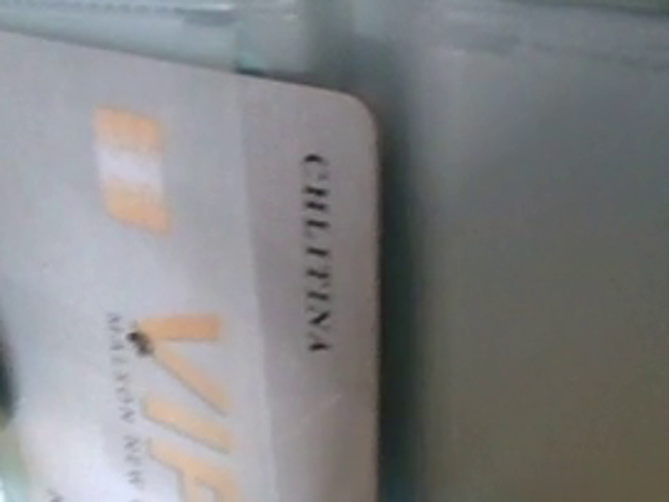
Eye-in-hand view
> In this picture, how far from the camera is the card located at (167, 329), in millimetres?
About 105 millimetres.
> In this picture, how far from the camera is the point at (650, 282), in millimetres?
About 71 millimetres.
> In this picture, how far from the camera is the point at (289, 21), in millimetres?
About 82 millimetres.
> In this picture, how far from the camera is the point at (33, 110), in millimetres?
About 104 millimetres.
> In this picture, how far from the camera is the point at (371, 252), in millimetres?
About 84 millimetres.
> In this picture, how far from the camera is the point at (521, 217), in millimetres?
About 76 millimetres.
